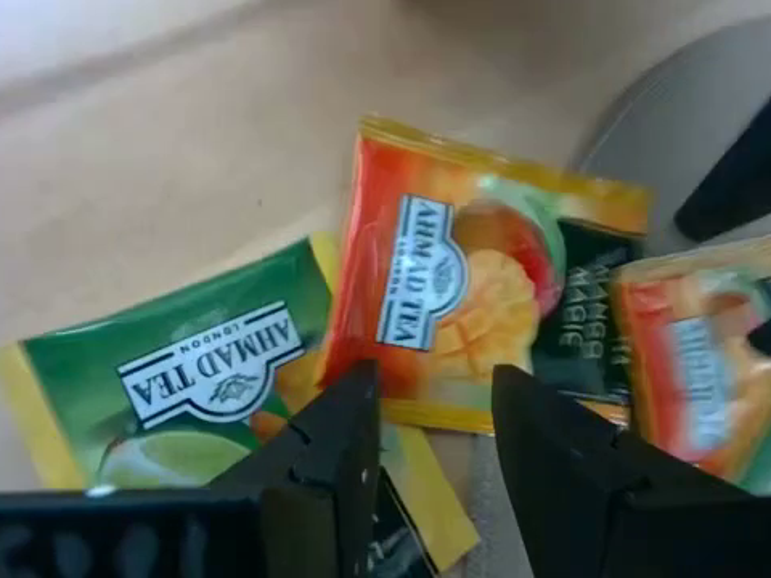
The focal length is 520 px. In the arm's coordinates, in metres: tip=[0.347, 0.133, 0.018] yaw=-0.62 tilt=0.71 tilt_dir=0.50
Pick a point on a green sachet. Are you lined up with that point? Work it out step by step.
Green sachet: pixel (182, 378)
Where the gripper would land if lowered vertically: (438, 385)
Gap right in the image ≈ -0.051 m
Gap up in the image ≈ -0.001 m
Image right, in the arm's axes = (cos(yaw), sin(yaw)) = (cos(-0.62), sin(-0.62)) = (0.814, -0.581)
Image up, in the arm's axes = (-sin(yaw), cos(yaw)) = (0.581, 0.814)
Move = gap right × image right + gap up × image up = -0.051 × (0.814, -0.581) + (-0.001) × (0.581, 0.814) = (-0.042, 0.029) m
Goal = tip + move = (0.347, 0.133) + (-0.042, 0.029) = (0.305, 0.162) m
Distance to move = √((-0.042)² + 0.029²) = 0.051 m
Lined up (within 0.02 m)? 0.051 ≥ 0.02, so no
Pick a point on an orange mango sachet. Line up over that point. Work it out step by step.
Orange mango sachet: pixel (479, 289)
Where the gripper would land if lowered vertically: (438, 385)
Gap right in the image ≈ 0.009 m
Gap up in the image ≈ 0.021 m
Image right, in the arm's axes = (cos(yaw), sin(yaw)) = (cos(-0.62), sin(-0.62)) = (0.814, -0.581)
Image up, in the arm's axes = (-sin(yaw), cos(yaw)) = (0.581, 0.814)
Move = gap right × image right + gap up × image up = 0.009 × (0.814, -0.581) + 0.021 × (0.581, 0.814) = (0.020, 0.012) m
Goal = tip + move = (0.347, 0.133) + (0.020, 0.012) = (0.367, 0.145) m
Distance to move = √(0.020² + 0.012²) = 0.023 m
Lined up to begin with (within 0.02 m)? 0.023 ≥ 0.02, so no
